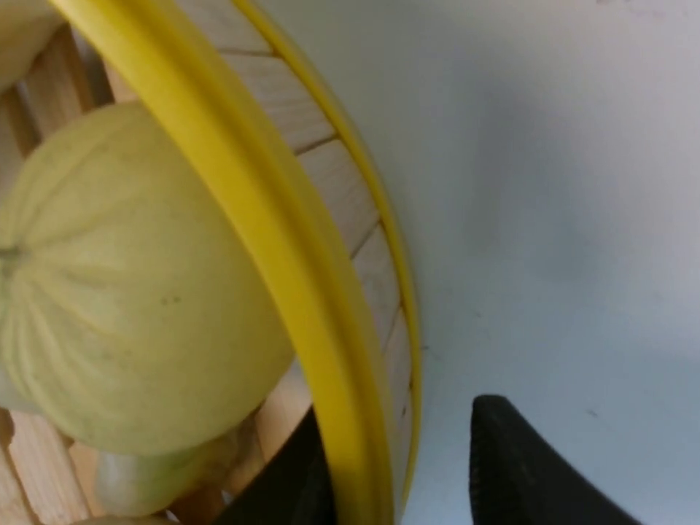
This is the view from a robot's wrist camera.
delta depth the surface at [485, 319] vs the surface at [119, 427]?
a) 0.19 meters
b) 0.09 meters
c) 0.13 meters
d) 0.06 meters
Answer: d
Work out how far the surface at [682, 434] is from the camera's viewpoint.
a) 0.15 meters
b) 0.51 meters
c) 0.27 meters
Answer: a
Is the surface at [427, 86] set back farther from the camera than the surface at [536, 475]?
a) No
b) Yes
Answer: b
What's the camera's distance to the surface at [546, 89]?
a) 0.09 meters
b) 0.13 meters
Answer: b
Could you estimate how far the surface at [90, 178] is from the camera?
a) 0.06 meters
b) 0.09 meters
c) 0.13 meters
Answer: b
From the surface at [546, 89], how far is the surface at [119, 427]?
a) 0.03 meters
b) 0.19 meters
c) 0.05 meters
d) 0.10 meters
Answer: d
